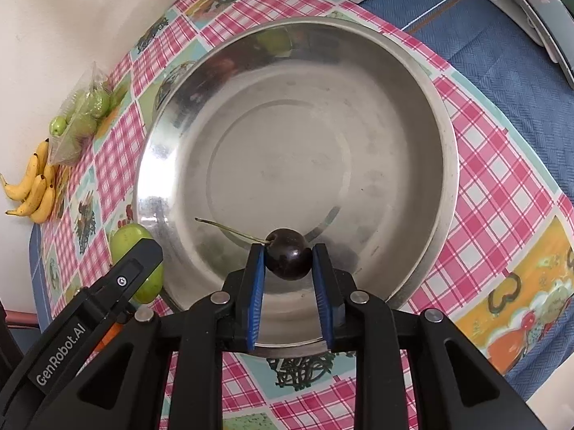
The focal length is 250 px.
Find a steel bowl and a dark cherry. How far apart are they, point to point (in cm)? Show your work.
Steel bowl: pixel (310, 126), depth ≈ 17.1 cm
Dark cherry: pixel (287, 257), depth ≈ 11.1 cm
Gap across the image ≈ 7.8 cm
Depth gap = 17.1 − 11.1 = 6.0 cm
Straight-line distance = √(gap across the image² + depth gap²) = √(7.8² + 6.0²) = 9.8 cm
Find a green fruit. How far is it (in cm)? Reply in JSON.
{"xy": [130, 233], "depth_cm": 13.6}
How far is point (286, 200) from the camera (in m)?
0.166
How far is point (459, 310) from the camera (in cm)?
10.4
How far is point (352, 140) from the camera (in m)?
0.157
